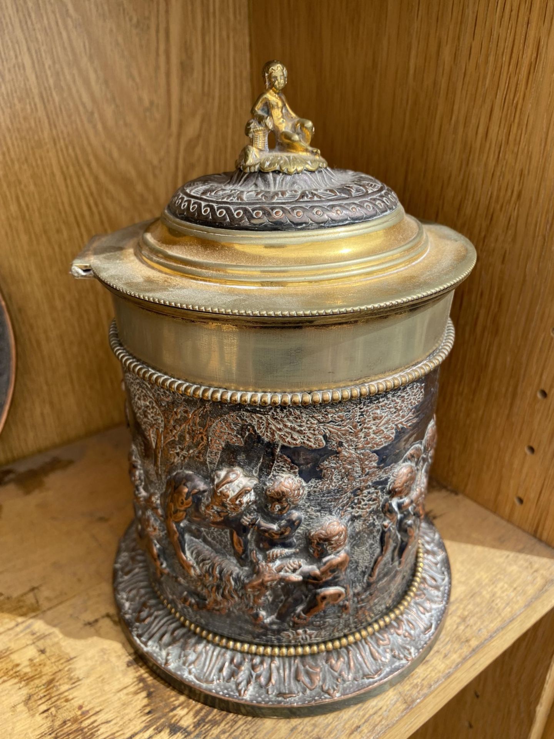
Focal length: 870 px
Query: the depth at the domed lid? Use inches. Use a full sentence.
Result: The camera sees the domed lid at a depth of 12.0 inches.
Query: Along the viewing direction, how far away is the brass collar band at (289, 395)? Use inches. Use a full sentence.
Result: From where the picture was taken, the brass collar band at (289, 395) is about 11.9 inches away.
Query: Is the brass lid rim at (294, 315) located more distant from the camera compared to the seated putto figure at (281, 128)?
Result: No
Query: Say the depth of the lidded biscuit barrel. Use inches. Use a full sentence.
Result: The depth of the lidded biscuit barrel is 12.1 inches.
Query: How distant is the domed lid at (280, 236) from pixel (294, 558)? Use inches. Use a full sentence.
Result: The 3D distance between pixel (294, 558) and the domed lid at (280, 236) comes to 4.8 inches.
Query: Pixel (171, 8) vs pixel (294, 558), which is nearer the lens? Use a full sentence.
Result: Comparing pixel (171, 8) and pixel (294, 558), the smaller distance from the camera belongs to pixel (294, 558).
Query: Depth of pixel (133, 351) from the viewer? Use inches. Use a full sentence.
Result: By my estimate, pixel (133, 351) is 12.9 inches from the camera.
